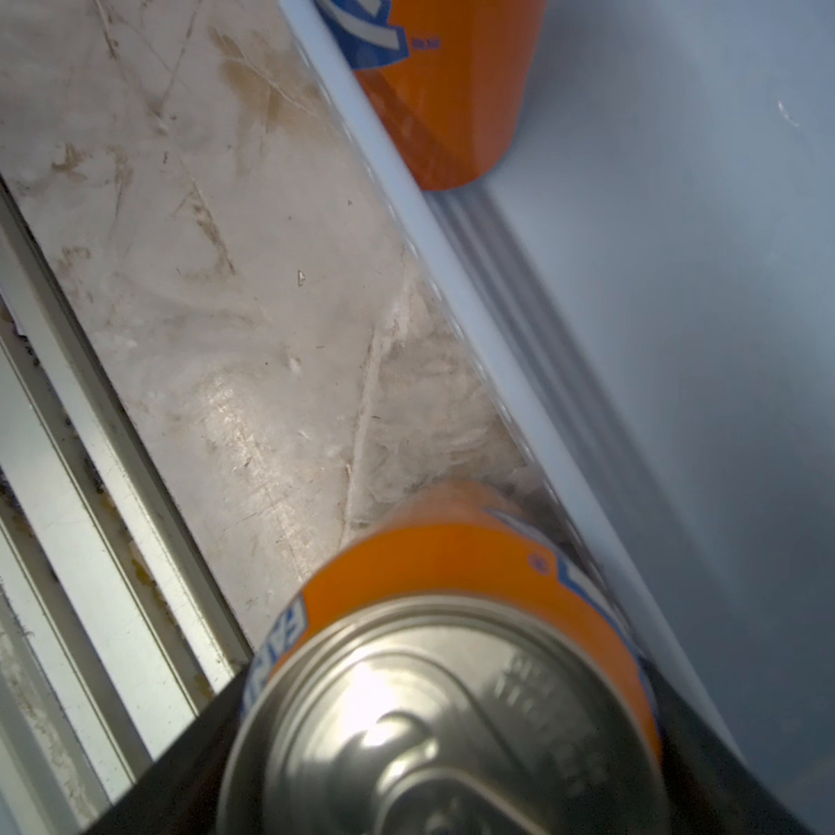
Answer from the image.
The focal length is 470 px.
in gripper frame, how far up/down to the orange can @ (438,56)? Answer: up by 109 millimeters
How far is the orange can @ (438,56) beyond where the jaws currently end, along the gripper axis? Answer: 72 millimeters
